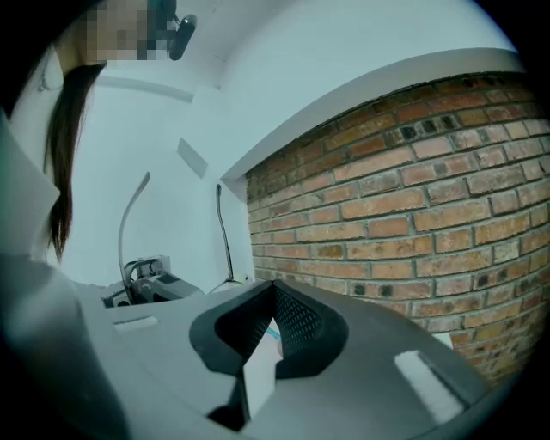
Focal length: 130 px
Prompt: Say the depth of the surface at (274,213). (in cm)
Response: 57.4 cm

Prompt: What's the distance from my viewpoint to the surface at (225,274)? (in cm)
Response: 61.7 cm

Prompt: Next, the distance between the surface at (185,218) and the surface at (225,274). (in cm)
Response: 35.2 cm

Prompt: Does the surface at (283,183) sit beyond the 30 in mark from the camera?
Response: no

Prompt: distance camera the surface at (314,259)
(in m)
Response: 0.431 m

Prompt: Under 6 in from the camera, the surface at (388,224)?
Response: no

